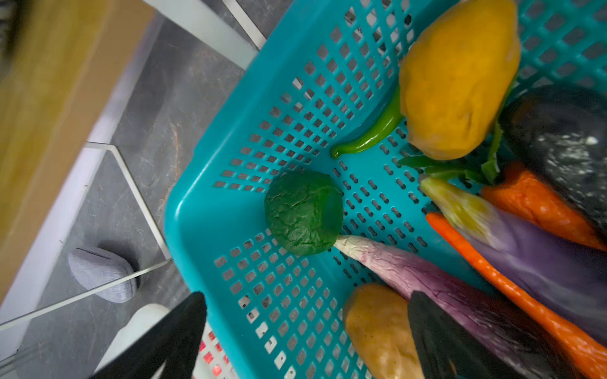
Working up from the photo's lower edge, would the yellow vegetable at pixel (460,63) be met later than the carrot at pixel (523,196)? yes
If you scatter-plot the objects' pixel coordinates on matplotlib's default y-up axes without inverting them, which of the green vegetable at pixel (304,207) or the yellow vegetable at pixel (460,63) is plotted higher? the green vegetable
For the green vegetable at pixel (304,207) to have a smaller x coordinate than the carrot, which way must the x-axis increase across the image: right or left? right
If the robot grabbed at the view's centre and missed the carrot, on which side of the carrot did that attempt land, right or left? left
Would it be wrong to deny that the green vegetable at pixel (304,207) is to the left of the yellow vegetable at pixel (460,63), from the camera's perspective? yes
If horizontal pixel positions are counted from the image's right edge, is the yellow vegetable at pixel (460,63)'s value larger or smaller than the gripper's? smaller
